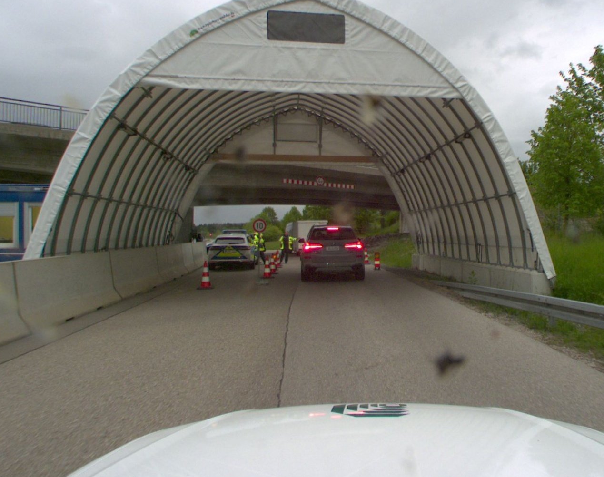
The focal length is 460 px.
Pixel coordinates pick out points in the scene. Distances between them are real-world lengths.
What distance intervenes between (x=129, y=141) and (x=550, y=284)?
1048 cm

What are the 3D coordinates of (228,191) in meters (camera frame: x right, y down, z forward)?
(-5.22, -3.47, 35.35)

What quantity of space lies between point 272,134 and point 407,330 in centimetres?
1413

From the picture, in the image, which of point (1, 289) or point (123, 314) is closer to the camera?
point (1, 289)

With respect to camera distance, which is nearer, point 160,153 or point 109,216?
point 109,216

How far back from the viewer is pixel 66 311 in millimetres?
8975

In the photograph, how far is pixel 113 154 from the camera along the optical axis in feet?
37.9

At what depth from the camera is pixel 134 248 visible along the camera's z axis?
15281 millimetres

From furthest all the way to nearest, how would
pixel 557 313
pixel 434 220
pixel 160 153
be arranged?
pixel 434 220
pixel 160 153
pixel 557 313

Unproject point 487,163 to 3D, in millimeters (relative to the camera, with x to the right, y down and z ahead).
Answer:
(4670, -1866, 11015)

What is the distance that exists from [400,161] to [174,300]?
1029 centimetres

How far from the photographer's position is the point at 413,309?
342 inches

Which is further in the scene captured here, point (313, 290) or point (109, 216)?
point (109, 216)

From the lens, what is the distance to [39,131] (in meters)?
23.6

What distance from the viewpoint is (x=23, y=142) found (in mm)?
24363

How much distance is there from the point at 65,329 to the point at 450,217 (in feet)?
37.8

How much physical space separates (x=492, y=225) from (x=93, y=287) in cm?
971

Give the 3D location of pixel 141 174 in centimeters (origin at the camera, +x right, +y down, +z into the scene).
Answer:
(-443, -180, 1377)

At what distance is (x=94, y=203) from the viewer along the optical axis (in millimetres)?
11584

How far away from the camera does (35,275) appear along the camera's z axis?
8.32 meters

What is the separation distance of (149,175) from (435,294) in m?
9.06

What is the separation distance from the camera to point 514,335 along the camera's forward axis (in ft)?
20.3

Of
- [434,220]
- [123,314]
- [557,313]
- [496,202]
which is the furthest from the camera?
[434,220]
